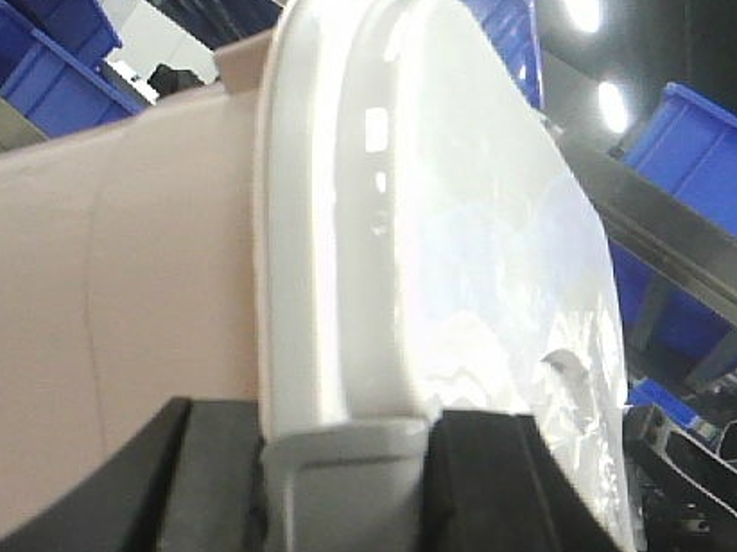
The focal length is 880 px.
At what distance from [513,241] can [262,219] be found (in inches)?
2.53

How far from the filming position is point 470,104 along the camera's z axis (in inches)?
5.93

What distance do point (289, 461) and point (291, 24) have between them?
0.212 ft

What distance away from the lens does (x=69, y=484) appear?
0.482 ft

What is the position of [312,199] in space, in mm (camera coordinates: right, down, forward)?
(-7, -9, 108)

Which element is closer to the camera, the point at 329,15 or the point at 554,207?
the point at 329,15

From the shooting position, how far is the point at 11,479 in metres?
0.15

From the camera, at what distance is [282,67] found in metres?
0.12

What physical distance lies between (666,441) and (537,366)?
0.23 m

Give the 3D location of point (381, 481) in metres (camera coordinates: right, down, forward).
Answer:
(0.001, 0.024, 0.105)

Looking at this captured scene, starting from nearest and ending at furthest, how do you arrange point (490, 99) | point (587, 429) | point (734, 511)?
point (490, 99) < point (587, 429) < point (734, 511)

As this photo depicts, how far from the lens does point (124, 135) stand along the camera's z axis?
0.16 meters

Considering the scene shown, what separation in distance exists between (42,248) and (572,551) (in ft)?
0.33

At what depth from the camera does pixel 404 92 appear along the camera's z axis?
124 millimetres

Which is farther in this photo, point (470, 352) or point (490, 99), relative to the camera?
point (490, 99)

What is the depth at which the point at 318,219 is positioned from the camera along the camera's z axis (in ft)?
0.35

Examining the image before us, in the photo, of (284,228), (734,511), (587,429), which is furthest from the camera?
(734,511)

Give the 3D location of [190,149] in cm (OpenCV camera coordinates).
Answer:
(-2.8, -2.0, 13.9)

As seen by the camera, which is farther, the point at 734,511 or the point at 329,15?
the point at 734,511

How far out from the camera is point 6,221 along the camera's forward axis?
15.8 centimetres

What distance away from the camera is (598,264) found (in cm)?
24.5

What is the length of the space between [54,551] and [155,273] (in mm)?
60

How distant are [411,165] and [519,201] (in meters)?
0.06
